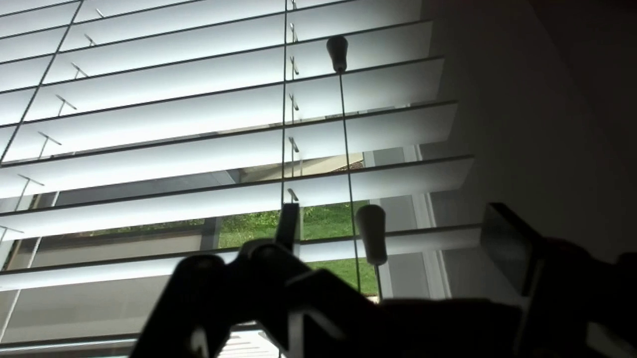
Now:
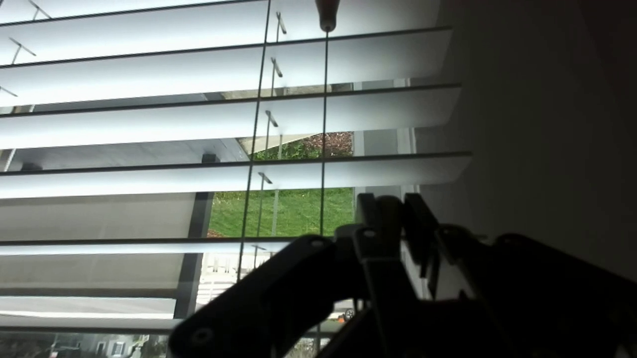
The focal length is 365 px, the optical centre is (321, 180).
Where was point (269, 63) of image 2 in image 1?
[288, 98]
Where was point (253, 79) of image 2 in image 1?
[275, 112]
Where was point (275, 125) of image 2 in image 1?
[297, 150]
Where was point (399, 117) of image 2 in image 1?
[405, 134]
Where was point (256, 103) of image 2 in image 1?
[281, 130]
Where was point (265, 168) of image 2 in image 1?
[297, 185]
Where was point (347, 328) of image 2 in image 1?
on the gripper
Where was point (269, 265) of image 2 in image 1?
on the gripper
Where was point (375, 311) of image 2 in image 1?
on the gripper
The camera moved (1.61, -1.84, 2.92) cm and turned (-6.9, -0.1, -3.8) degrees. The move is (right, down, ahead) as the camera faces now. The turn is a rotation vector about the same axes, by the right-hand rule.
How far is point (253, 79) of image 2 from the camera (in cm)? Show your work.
Match in image 1: (275, 112)
Lens distortion: small
With the camera's turn undone = (275, 112) rotated by (6.9, 0.1, 3.8) degrees = (280, 62)
Parallax in x = 280 - 253 = 27 px
Pixels from centre = 280 - 321 = -41 px
Depth = (focal length * move right - pixels from centre * move ahead) / parallax = (365 * 1.61 - (-41) * 2.92) / 27 = (587.65 - (-119.72)) / 27 = 707.37 / 27 = 26.2 cm
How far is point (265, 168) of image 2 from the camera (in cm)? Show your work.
Match in image 1: (297, 185)
Lens distortion: small
With the camera's turn undone = (297, 185) rotated by (6.9, 0.1, 3.8) degrees = (299, 139)
Parallax in x = 299 - 265 = 34 px
Pixels from centre = 299 - 321 = -22 px
Depth = (focal length * move right - pixels from centre * move ahead) / parallax = (365 * 1.61 - (-22) * 2.92) / 34 = (587.65 - (-64.24)) / 34 = 651.89 / 34 = 19.2 cm
